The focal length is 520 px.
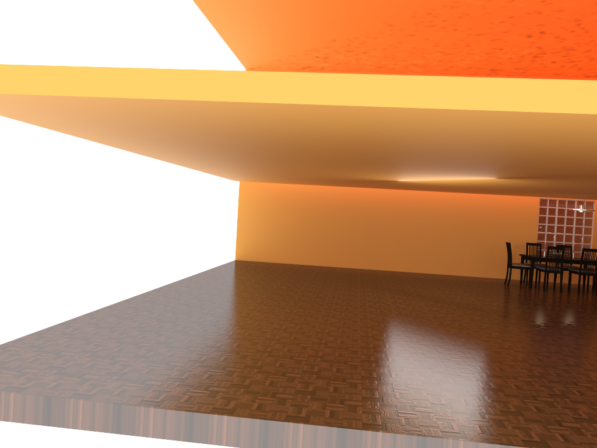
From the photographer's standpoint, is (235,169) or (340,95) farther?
(235,169)

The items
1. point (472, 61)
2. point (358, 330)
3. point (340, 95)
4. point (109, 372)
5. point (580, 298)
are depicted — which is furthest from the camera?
point (472, 61)

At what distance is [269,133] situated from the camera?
12.8 feet

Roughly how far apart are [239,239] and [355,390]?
8219 mm

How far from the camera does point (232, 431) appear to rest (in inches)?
112

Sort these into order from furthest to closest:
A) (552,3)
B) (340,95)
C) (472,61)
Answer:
(472,61), (552,3), (340,95)

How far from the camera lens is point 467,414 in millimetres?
3063

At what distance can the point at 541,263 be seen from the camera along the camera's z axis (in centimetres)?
1066

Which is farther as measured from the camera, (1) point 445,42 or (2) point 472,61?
(2) point 472,61

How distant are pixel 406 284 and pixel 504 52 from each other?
14.7ft

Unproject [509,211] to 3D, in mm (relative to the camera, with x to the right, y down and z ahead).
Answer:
(4380, -260, 10714)

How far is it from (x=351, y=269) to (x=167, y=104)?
8.33 metres

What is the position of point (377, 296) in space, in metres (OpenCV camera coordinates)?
(1.13, 1.04, 7.38)

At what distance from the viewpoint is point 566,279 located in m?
10.6

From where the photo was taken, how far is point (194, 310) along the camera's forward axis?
564 cm

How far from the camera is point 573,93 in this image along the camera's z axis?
2601mm

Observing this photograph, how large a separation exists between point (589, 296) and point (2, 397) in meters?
8.85

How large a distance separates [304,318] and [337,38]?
5.49 meters

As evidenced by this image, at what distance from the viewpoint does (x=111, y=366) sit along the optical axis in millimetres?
3577

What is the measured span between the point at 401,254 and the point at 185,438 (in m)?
8.61

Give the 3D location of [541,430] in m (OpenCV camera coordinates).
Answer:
(1.36, 1.15, 2.89)

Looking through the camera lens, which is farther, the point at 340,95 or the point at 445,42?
the point at 445,42

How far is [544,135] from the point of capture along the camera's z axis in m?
3.26
